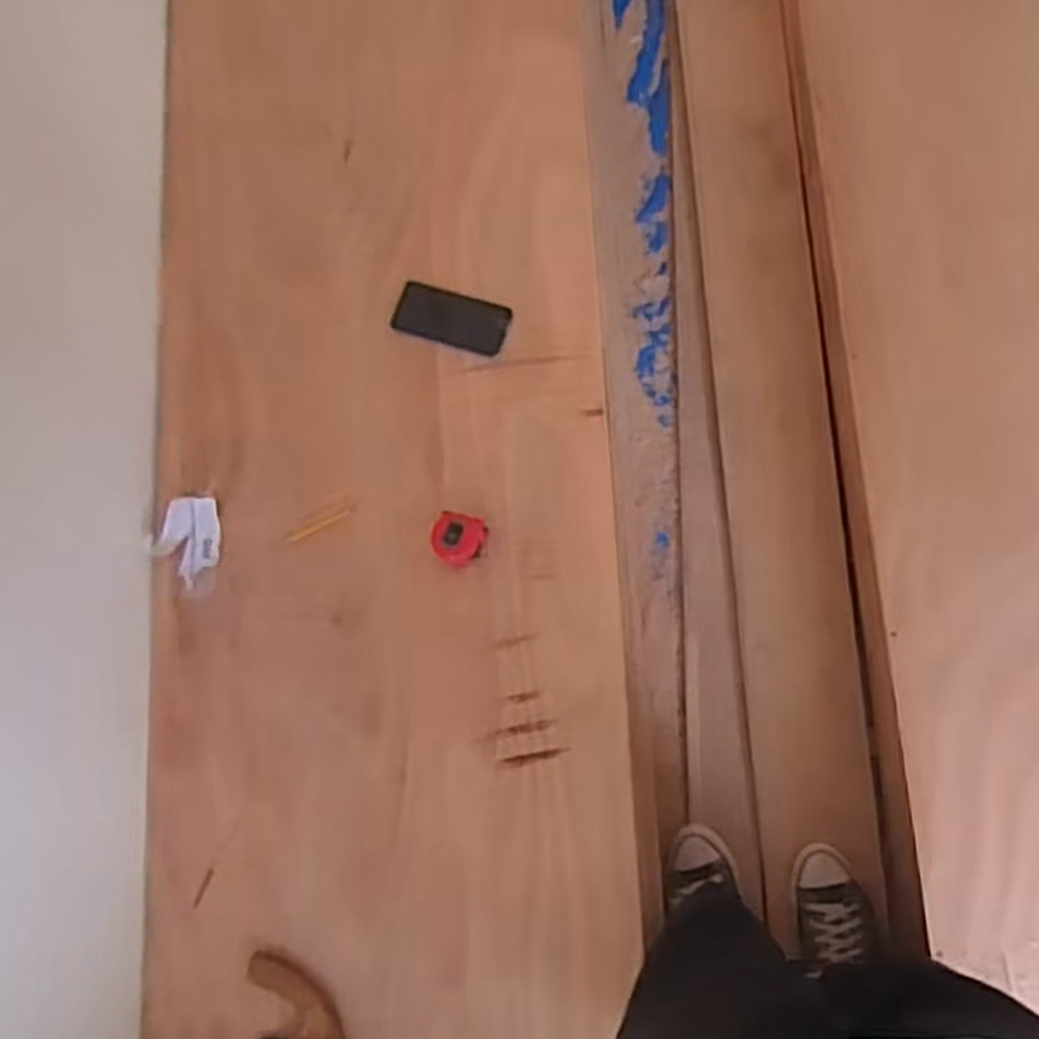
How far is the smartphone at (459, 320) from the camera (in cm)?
127.8
